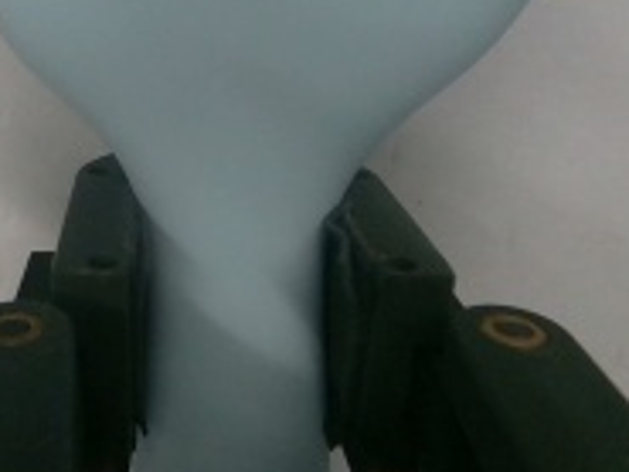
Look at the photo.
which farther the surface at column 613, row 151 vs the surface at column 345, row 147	The surface at column 613, row 151.
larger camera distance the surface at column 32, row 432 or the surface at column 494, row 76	The surface at column 494, row 76.
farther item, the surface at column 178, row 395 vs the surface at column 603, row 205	The surface at column 603, row 205.
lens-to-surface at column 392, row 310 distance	78 millimeters.
